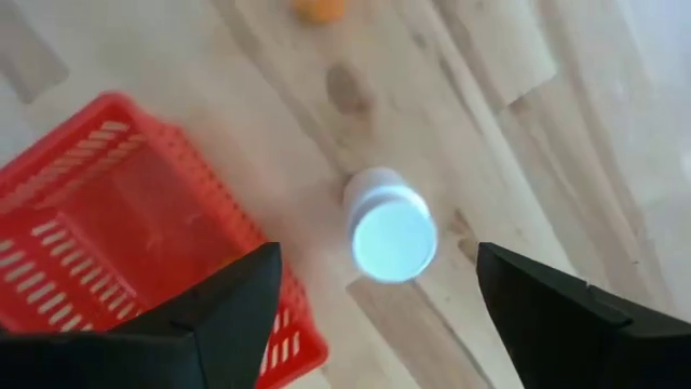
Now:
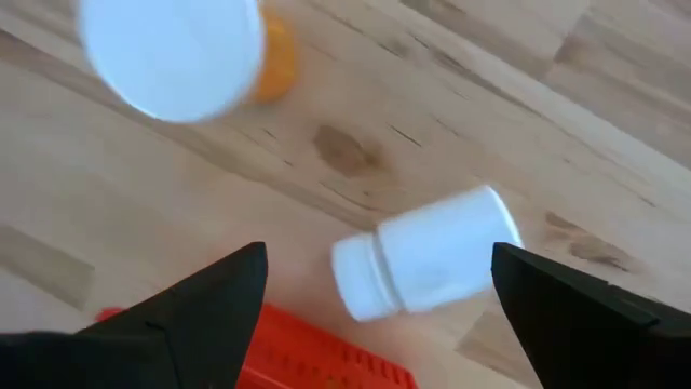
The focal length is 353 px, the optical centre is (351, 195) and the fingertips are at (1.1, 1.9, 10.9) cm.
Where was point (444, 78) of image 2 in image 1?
[438, 79]
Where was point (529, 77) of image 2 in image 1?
[489, 109]
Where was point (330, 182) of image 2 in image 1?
[322, 108]
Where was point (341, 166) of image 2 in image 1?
[337, 101]
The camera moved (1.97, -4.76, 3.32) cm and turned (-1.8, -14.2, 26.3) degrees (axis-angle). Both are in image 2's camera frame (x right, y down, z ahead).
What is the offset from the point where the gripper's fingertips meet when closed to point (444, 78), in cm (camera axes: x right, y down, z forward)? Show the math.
Match in image 1: (438, 79)
Lens distortion: small
Corrected for the turn = (438, 79) rotated by (1.8, 14.2, -26.3) degrees = (466, 8)
Parallax in y = 8 - 78 = -70 px
Pixels from centre = 8 - 195 = -187 px
Depth = (focal length * move down - pixels from centre * move ahead) / parallax = (353 * (-4.76) - (-187) * 3.32) / (-70) = (-1680.28 - (-620.84)) / (-70) = -1059.44 / (-70) = 15.1 cm
Right of the camera = (x - centre x) * depth / focal length = (444 - 351) * 15.1 / 353 = 4.0 cm
Down from the camera = (y - centre y) * depth / focal length = (78 - 195) * 15.1 / 353 = -5.0 cm
Offset = (right, down, depth) - fingertips = (4.0, -5.0, 15.1) - (1.1, 1.9, 10.9) = (2.9, -6.9, 4.2) cm
Would closing now pinch that exact spot? no
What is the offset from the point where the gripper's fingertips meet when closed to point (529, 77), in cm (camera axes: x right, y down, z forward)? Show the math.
Match in image 1: (489, 109)
Lens distortion: small
Corrected for the turn = (489, 109) rotated by (1.8, 14.2, -26.3) degrees = (536, 5)
Parallax in y = 5 - 77 = -72 px
Pixels from centre = 5 - 195 = -190 px
Depth = (focal length * move down - pixels from centre * move ahead) / parallax = (353 * (-4.76) - (-190) * 3.32) / (-72) = (-1680.28 - (-630.8)) / (-72) = -1049.48 / (-72) = 14.6 cm
Right of the camera = (x - centre x) * depth / focal length = (529 - 351) * 14.6 / 353 = 7.4 cm
Down from the camera = (y - centre y) * depth / focal length = (77 - 195) * 14.6 / 353 = -4.9 cm
Offset = (right, down, depth) - fingertips = (7.4, -4.9, 14.6) - (1.1, 1.9, 10.9) = (6.3, -6.8, 3.7) cm
Would closing now pinch that exact spot? no
